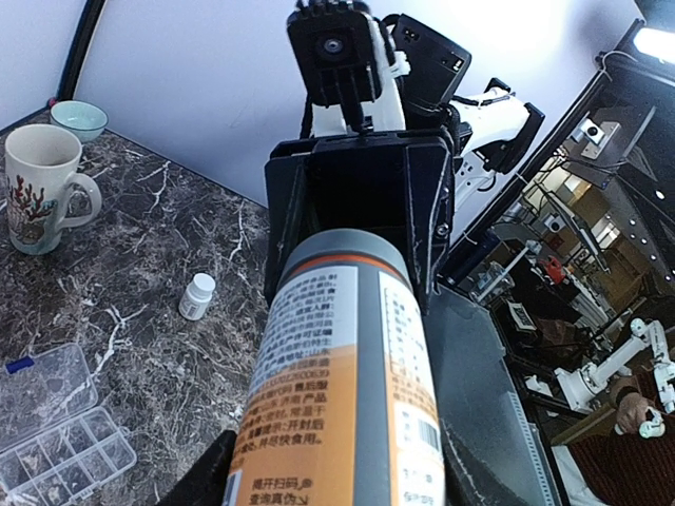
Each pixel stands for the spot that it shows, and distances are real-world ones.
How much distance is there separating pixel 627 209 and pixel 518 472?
5.285 m

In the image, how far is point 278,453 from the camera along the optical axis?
0.061 m

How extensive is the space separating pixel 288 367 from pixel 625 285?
533.4cm

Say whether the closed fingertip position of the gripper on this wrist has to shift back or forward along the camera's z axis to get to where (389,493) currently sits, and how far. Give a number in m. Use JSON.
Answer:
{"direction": "back", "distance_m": 0.039}

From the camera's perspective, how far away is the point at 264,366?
0.088 m

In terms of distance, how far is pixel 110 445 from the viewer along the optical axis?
0.867ft

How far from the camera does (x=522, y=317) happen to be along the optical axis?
2953mm

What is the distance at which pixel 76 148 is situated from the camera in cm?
33.1

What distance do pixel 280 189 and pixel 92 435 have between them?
11.68 inches

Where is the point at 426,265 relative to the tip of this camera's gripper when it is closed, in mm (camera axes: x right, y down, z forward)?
(35, -50, 43)

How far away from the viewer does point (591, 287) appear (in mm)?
3947

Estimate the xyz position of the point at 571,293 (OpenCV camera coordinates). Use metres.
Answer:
(2.662, 0.426, 3.355)

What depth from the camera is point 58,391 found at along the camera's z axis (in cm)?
26.8

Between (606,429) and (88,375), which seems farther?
(606,429)

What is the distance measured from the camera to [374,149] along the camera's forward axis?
0.568 feet

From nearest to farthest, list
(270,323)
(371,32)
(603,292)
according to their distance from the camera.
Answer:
(270,323), (371,32), (603,292)

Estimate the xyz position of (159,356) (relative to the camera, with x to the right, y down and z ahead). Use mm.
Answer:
(-193, 116, 371)

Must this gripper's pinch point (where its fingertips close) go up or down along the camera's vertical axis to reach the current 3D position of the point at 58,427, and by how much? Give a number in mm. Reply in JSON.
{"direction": "down", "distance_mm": 106}

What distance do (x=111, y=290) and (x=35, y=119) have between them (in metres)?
0.449

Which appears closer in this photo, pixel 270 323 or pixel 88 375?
pixel 270 323

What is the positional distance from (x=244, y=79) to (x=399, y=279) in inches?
26.16

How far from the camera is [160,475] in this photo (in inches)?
10.81

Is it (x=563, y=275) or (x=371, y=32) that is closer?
(x=371, y=32)

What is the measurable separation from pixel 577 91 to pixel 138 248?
3.077 feet

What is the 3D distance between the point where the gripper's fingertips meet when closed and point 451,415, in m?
0.582

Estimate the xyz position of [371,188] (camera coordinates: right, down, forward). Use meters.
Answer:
(0.022, -0.035, 0.187)

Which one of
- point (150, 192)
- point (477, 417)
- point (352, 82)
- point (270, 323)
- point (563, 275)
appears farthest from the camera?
point (563, 275)
